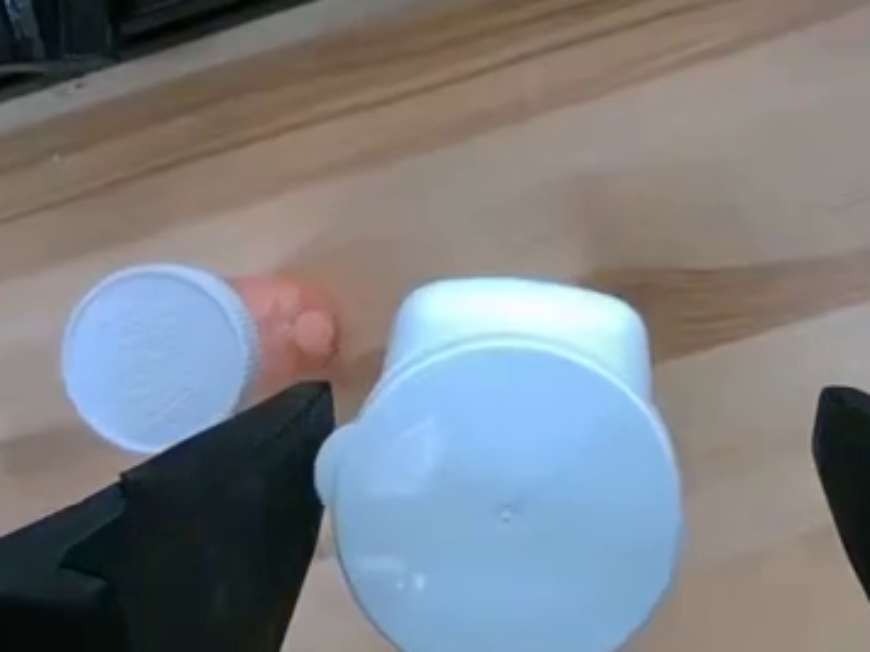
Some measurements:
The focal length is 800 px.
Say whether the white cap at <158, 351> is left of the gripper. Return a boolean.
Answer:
True
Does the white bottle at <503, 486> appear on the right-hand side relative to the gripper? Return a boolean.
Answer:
False
